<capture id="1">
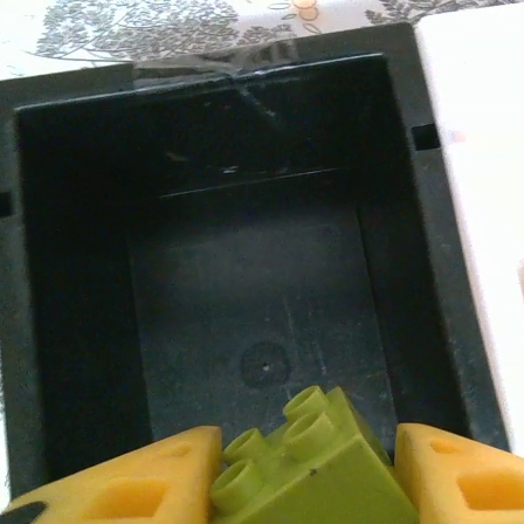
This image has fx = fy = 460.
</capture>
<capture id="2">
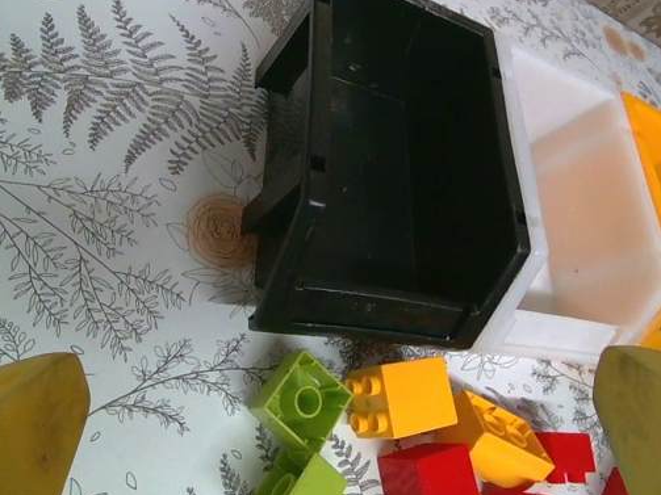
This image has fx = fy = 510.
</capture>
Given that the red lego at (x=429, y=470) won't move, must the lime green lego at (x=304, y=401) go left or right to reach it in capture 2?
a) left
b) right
b
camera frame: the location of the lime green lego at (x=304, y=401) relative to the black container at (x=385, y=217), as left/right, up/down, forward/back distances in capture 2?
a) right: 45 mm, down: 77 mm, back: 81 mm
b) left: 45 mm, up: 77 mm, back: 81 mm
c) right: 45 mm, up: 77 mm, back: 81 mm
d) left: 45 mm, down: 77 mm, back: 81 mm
d
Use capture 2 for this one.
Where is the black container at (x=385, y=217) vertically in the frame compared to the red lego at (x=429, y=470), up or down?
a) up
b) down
a
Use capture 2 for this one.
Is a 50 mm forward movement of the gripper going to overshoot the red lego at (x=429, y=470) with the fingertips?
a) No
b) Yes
a
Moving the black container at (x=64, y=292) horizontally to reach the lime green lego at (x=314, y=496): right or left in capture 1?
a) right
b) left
a
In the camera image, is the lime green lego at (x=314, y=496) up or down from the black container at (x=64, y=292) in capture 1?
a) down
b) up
a
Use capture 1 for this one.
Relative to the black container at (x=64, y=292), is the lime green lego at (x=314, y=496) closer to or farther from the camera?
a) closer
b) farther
a
